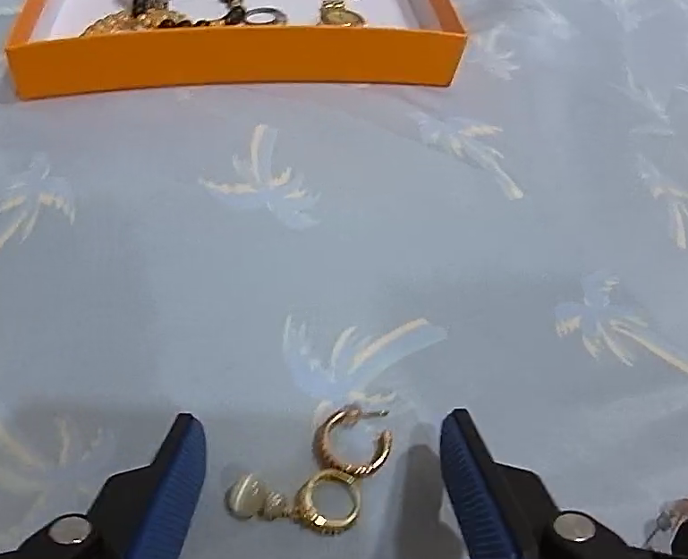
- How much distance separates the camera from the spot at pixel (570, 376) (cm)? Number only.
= 15.1
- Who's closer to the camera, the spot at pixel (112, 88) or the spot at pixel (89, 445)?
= spot at pixel (89, 445)
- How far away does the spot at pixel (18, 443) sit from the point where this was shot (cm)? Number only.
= 11.7
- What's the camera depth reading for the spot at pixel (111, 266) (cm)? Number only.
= 15.7
